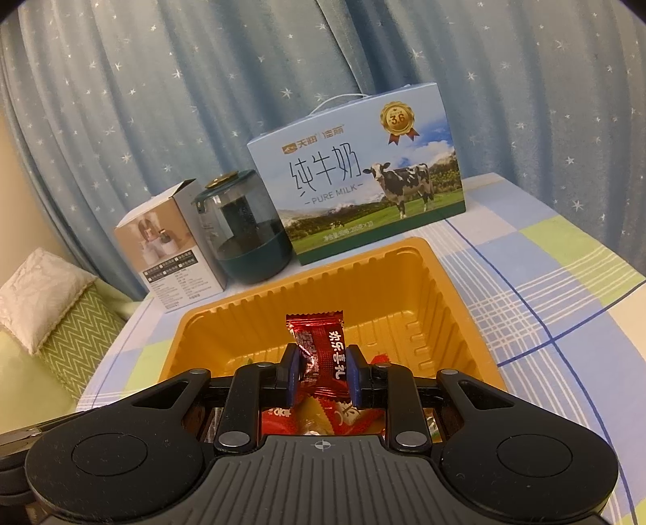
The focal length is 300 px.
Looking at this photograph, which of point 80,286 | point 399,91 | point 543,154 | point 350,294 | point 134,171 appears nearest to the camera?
point 350,294

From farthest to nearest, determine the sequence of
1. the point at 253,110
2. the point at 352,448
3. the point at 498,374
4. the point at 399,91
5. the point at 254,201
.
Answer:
1. the point at 253,110
2. the point at 254,201
3. the point at 399,91
4. the point at 498,374
5. the point at 352,448

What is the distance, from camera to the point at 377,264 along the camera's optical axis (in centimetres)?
28.2

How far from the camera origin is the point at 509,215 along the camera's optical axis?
378 mm

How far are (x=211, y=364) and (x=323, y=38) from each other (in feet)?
1.835

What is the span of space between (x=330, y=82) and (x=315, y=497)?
1.918 ft

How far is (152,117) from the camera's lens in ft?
2.182

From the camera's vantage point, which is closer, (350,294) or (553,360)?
(553,360)

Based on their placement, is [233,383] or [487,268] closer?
[233,383]

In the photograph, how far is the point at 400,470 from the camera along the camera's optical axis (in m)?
0.047

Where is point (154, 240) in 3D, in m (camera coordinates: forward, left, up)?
(0.438, 0.275, 0.063)

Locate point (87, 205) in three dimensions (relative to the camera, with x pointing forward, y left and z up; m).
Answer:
(0.970, 0.997, 0.315)

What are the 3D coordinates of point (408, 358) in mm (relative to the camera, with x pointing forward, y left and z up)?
(258, -78, -71)

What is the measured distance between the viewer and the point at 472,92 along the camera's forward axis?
1.540 feet

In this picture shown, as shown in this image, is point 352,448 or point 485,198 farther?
point 485,198

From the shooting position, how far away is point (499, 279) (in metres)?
0.294

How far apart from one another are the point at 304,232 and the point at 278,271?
0.263ft

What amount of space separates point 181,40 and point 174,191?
473 millimetres

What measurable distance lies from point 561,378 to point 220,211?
449 millimetres

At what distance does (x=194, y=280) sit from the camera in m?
0.481

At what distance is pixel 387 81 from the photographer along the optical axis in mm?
536

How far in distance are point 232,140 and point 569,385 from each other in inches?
30.63

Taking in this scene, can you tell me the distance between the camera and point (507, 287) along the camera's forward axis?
11.00 inches
